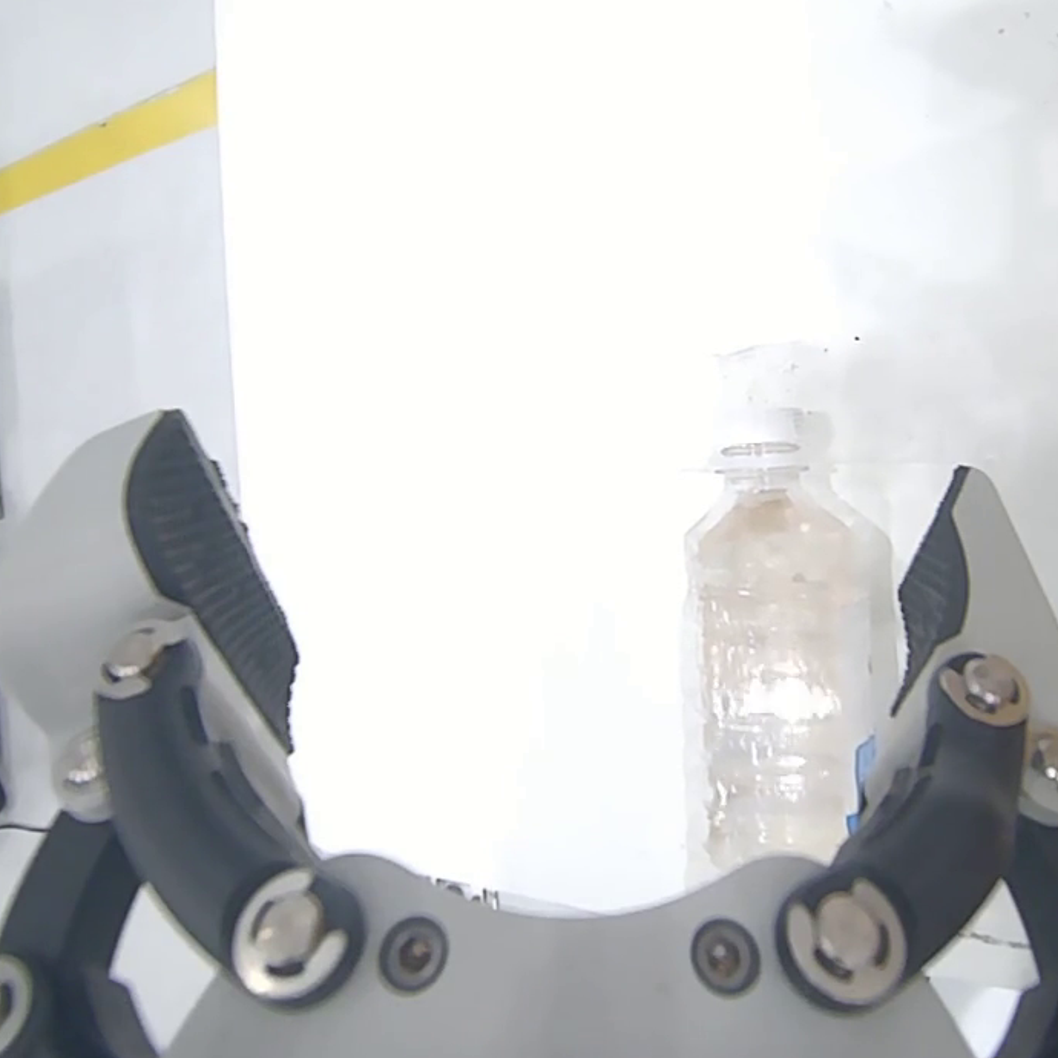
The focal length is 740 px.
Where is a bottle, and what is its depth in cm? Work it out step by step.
Pixel: (776, 630)
Opposite edges: (687, 644), (870, 644)
Size in the image = 870 - 687 = 183 px
Physical size: about 6.9 cm
Distance = focal length * physical size / size in the image = 740 * 6.9 / 183 = 27.9 cm
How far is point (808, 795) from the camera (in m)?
0.278
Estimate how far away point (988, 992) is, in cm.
25.3
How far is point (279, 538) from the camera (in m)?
0.386
